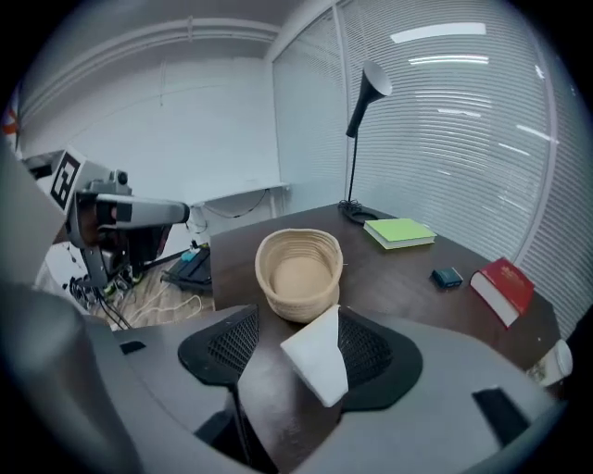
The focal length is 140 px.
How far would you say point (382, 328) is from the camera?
0.212 ft

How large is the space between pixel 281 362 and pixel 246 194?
176.1 centimetres

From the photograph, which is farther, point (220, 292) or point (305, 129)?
point (305, 129)

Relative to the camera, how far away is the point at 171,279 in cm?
109.9

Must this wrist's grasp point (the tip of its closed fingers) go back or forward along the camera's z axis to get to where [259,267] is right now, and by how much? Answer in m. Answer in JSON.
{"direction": "forward", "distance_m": 0.123}

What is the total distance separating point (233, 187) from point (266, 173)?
0.448 meters

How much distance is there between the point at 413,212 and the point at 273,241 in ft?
2.433

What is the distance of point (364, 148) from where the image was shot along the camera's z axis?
28.67 inches

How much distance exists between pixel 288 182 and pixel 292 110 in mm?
802

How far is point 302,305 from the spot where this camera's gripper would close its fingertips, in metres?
0.069

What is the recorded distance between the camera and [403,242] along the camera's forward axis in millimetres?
380

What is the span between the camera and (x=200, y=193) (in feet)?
4.805

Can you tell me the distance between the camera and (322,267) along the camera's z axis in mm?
326

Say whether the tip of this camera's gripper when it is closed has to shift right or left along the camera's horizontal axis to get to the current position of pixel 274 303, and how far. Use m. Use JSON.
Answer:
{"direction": "left", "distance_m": 0.024}

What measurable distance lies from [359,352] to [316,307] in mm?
103

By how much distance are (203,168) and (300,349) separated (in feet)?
6.276

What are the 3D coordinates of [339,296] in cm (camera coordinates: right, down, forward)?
(8.4, 11.8, 26.0)

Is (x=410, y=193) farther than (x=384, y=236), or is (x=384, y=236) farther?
(x=410, y=193)

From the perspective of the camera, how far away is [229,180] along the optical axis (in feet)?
5.098

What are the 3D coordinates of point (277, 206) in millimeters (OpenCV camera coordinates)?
(-276, -428, 1903)

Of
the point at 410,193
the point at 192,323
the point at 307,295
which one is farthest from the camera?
the point at 410,193

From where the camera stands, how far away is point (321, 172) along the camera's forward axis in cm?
112.4

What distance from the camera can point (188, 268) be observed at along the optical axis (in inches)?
46.70

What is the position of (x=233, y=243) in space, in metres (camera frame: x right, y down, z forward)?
(-0.224, 0.022, 0.462)

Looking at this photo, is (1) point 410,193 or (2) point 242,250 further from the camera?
(1) point 410,193

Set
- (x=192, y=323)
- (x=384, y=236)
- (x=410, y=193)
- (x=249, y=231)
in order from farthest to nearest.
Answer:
(x=410, y=193)
(x=249, y=231)
(x=384, y=236)
(x=192, y=323)

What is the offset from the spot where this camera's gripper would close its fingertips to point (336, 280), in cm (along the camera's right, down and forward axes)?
(6.1, 0.6, 7.6)
